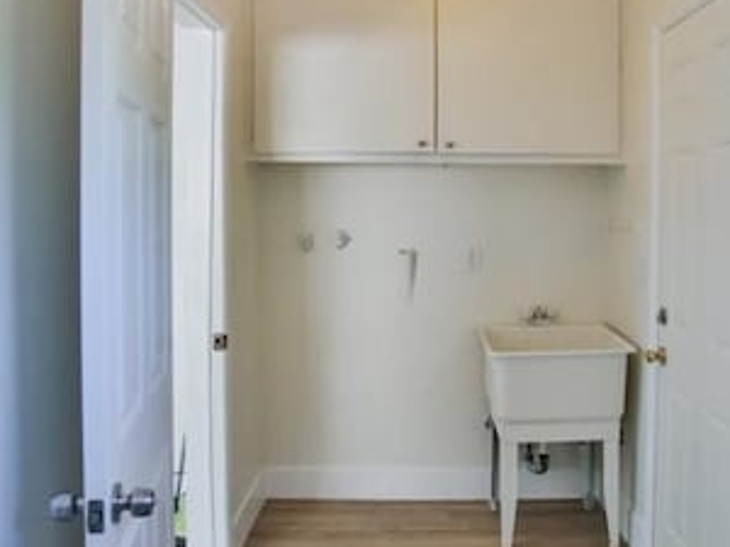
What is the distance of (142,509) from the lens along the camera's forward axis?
1339 millimetres

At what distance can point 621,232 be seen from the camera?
3.02 meters

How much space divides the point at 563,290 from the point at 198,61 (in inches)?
75.7

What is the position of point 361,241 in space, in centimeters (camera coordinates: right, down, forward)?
(0, -16, 335)

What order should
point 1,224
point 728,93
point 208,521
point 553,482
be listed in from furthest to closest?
1. point 553,482
2. point 208,521
3. point 728,93
4. point 1,224

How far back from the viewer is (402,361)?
11.1 feet

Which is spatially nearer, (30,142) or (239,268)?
(30,142)

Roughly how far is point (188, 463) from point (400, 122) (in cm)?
161

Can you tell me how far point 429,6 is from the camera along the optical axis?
9.73 ft

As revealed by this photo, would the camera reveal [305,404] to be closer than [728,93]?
No

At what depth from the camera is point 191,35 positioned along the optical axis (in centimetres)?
265

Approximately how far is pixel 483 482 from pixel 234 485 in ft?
3.87

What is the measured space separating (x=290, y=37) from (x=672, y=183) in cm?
170

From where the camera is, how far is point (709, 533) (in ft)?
7.16

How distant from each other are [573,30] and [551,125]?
0.43 metres

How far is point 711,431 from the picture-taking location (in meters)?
2.15

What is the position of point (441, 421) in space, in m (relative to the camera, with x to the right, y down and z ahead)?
(0.38, 0.70, 3.39)

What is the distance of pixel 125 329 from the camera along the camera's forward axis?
1358mm

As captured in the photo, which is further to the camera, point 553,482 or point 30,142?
point 553,482

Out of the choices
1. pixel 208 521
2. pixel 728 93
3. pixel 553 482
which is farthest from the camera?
pixel 553 482

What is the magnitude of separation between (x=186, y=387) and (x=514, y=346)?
146cm

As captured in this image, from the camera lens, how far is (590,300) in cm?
331

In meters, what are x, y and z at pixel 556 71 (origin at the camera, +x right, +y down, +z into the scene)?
(0.84, -0.89, 2.95)
